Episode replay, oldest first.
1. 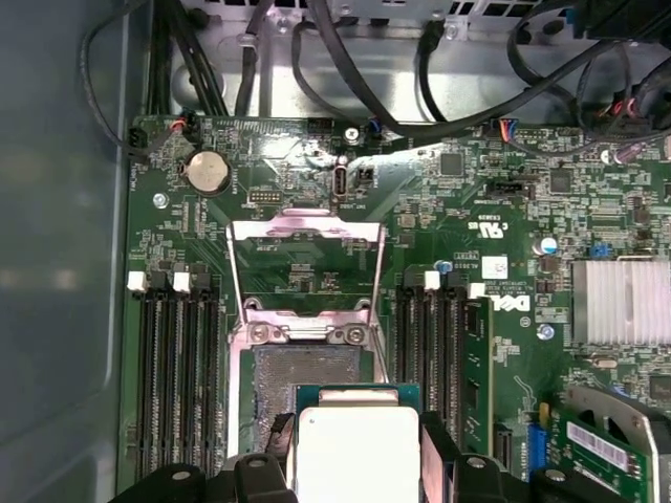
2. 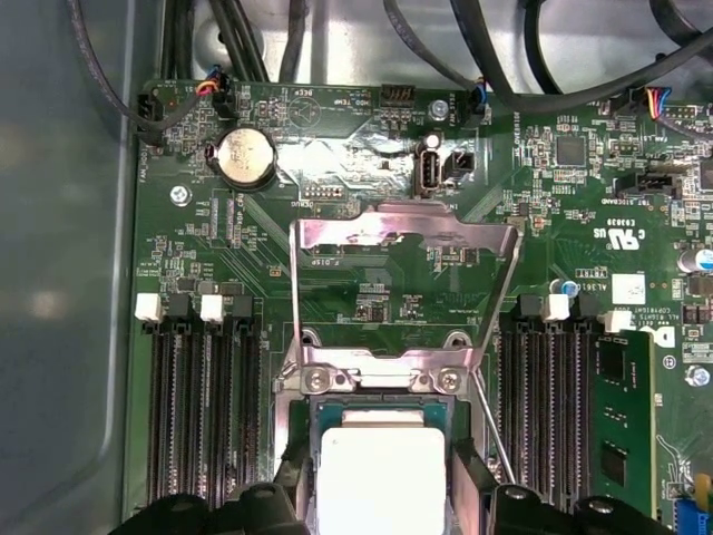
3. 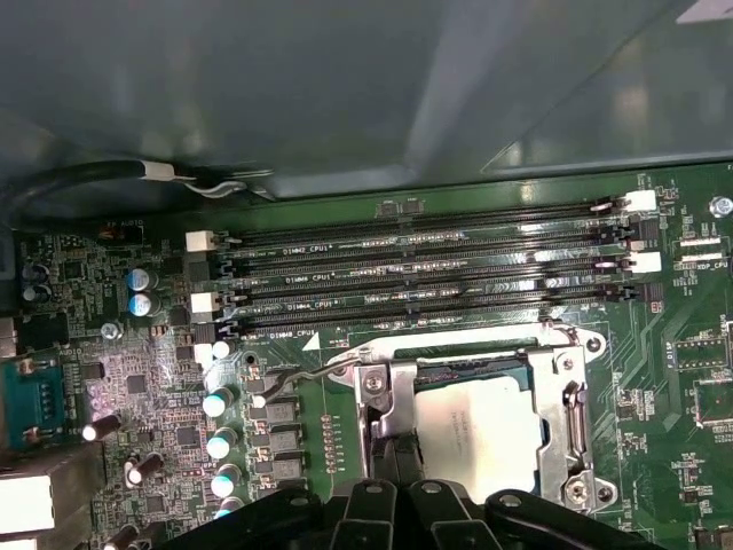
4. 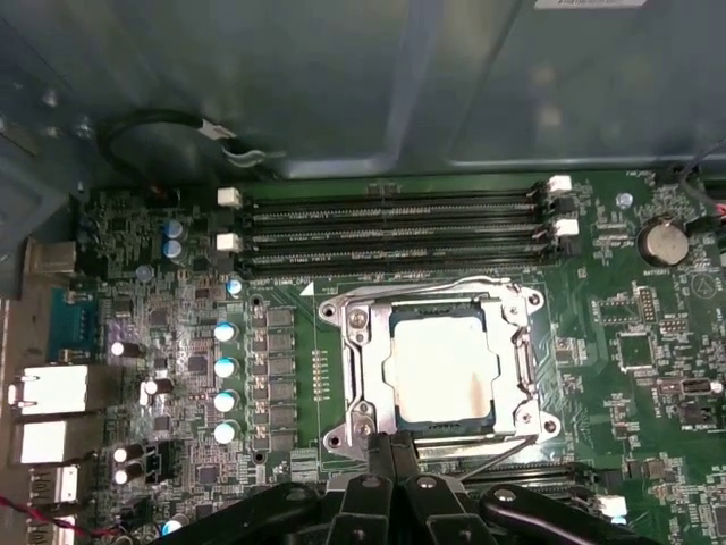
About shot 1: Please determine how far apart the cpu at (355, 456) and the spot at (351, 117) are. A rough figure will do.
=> Just about 16cm.
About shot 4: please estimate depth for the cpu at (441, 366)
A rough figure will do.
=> That's 20cm.
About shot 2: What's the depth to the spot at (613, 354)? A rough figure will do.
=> I'd say 15cm.
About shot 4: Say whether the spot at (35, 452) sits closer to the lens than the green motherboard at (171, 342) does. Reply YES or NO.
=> YES.
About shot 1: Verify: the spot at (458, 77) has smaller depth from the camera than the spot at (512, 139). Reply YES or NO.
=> NO.
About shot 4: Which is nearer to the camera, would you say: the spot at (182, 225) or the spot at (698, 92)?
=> Going with the spot at (698, 92).
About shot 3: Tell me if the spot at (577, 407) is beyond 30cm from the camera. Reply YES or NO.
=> NO.
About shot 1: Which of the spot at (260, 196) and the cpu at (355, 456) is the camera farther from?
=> Probably the spot at (260, 196).
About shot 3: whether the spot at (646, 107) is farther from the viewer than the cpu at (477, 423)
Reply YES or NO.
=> NO.
